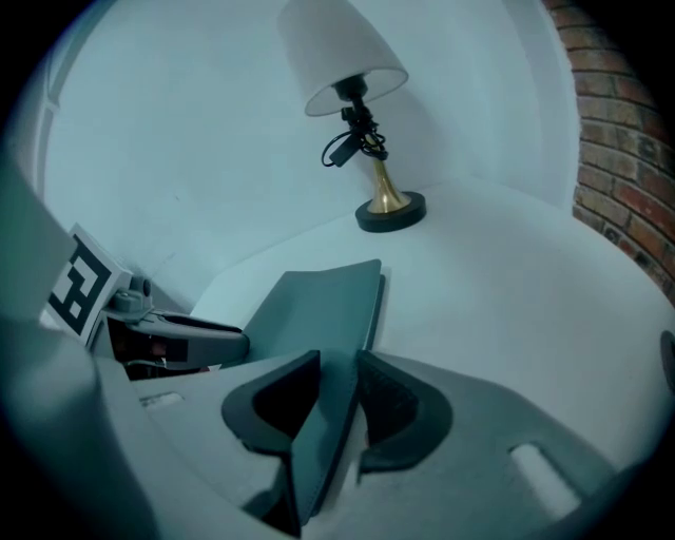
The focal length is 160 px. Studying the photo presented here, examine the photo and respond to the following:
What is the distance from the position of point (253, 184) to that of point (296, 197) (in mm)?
108

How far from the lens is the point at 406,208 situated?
242mm

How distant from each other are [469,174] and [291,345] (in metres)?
0.540

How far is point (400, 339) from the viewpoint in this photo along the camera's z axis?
12.2 cm

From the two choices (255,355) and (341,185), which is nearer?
(255,355)

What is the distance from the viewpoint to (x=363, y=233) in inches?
10.97

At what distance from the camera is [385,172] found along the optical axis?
234mm

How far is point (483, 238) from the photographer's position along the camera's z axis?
0.162 metres

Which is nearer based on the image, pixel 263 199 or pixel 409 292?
pixel 409 292

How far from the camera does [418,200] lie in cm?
24.9

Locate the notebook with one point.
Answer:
(311, 306)

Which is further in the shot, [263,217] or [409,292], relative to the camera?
[263,217]

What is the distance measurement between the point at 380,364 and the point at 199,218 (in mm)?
525

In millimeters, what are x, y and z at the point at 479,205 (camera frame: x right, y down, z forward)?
(246, -114, 215)

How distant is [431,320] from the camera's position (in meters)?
0.122

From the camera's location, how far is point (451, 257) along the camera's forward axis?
0.162 meters

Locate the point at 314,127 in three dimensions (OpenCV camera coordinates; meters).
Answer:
(-0.049, -0.291, 0.259)

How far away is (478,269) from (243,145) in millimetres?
464
